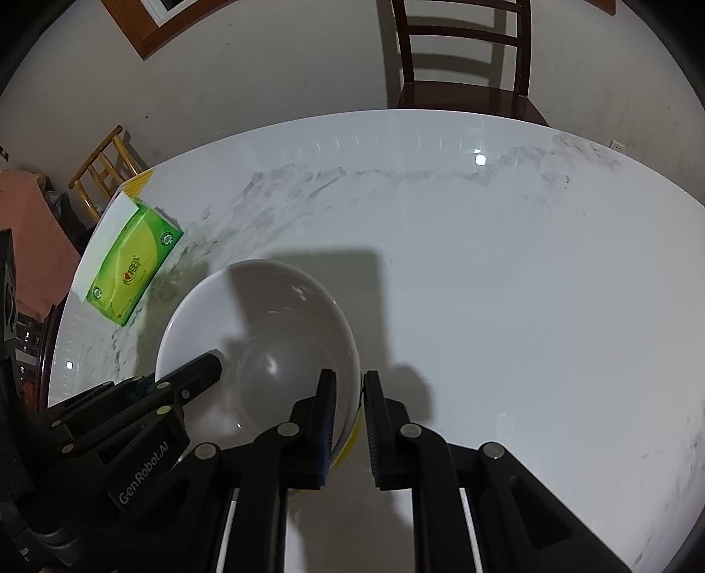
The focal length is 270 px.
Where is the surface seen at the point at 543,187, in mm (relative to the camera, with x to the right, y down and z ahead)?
(176, -105, 180)

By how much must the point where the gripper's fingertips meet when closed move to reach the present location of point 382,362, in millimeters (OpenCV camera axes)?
(20, -1, 36)

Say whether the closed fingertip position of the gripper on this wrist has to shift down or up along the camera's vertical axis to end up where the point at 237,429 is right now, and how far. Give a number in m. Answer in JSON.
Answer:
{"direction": "down", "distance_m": 0.041}

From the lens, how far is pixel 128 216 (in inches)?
7.99

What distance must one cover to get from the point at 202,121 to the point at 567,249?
118.0 centimetres

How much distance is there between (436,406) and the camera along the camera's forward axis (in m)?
0.148

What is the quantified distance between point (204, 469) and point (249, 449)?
0.015 metres

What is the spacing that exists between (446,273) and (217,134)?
3.653 ft

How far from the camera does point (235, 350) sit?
0.519 feet

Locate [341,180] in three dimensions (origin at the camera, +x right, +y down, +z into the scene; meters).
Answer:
(-0.006, -0.113, 0.228)

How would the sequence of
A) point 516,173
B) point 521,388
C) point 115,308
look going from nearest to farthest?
1. point 521,388
2. point 516,173
3. point 115,308

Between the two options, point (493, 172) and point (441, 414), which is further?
point (493, 172)

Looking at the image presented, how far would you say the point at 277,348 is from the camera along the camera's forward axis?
6.41 inches

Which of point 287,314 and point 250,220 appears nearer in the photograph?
point 287,314

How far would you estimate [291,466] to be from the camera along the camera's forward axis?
0.066 meters

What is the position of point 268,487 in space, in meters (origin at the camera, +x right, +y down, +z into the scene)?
(-0.019, 0.044, 0.053)

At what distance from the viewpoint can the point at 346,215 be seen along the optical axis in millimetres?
212

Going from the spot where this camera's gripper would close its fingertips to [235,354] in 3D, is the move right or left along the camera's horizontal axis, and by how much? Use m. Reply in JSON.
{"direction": "left", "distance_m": 0.072}

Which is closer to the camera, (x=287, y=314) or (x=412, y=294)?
(x=287, y=314)

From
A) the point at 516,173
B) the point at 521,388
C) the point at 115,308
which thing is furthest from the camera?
the point at 115,308

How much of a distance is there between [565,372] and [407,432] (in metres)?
0.137

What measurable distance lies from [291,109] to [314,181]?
779 mm

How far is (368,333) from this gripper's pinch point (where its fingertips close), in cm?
5.0

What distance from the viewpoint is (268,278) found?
0.137m

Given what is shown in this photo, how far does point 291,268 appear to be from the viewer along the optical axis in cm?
12.5

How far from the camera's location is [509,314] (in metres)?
0.155
